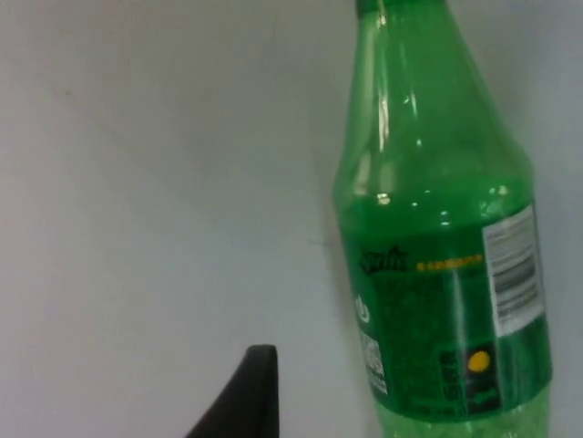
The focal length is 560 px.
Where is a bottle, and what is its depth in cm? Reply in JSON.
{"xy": [434, 193], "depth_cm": 15.8}
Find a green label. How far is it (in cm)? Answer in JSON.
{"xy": [450, 301], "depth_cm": 15.8}
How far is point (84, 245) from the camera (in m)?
0.208
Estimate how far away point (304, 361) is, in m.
0.225
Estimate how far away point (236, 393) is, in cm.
9.3
